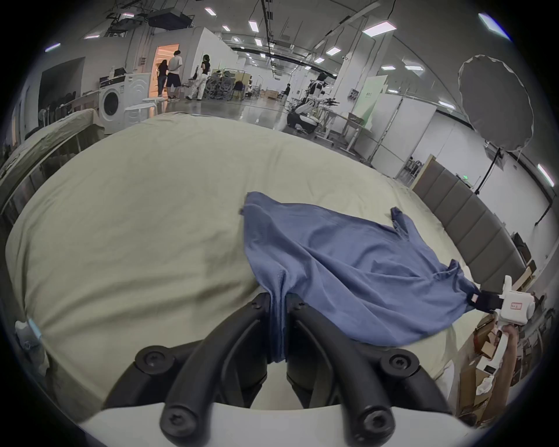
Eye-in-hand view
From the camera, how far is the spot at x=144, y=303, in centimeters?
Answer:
Roughly 13.9 centimeters
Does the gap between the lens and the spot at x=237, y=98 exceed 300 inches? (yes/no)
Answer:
No
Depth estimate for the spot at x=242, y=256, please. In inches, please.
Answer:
Roughly 9.1 inches
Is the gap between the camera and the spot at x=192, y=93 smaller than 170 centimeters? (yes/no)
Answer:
No
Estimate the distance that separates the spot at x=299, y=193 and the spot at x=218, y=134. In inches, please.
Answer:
Roughly 17.6 inches
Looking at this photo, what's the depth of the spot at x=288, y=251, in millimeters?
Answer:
Roughly 215 millimeters
